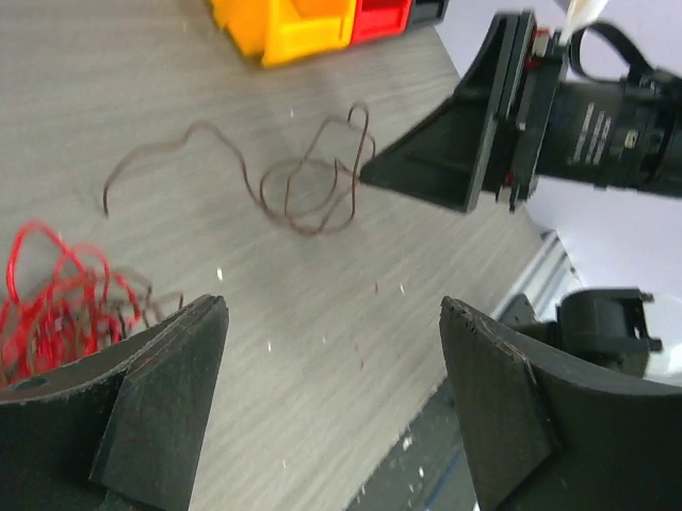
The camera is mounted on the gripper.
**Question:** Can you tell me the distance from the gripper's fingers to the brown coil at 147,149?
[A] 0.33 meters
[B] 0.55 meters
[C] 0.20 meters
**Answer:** C

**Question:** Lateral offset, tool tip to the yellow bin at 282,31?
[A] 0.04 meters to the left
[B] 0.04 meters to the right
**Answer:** A

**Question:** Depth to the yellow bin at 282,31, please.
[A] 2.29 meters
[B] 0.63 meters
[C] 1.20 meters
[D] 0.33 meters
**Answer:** D

